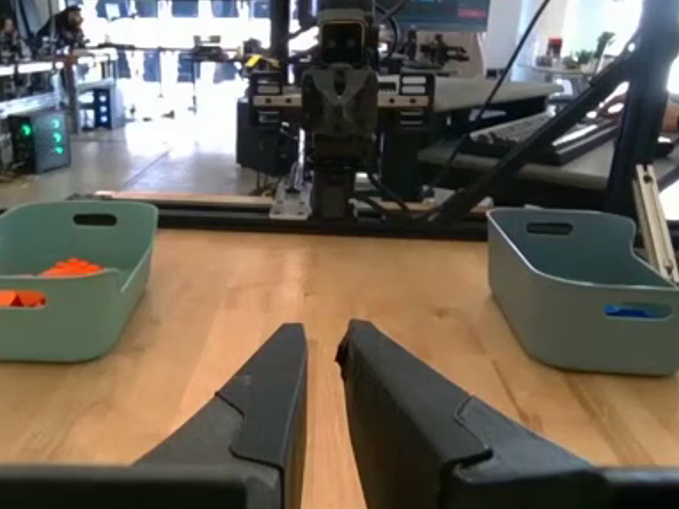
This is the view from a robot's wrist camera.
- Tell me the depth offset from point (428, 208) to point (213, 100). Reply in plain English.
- Something like 4.54 m.
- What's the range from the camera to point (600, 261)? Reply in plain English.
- The depth is 0.62 m.
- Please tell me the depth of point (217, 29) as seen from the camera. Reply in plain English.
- Somewhere near 4.88 m.
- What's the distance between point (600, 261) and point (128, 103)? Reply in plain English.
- Somewhere around 5.38 m.
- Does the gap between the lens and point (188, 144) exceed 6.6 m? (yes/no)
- no
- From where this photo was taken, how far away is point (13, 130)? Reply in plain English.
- The camera is 4.51 m from point (13, 130).
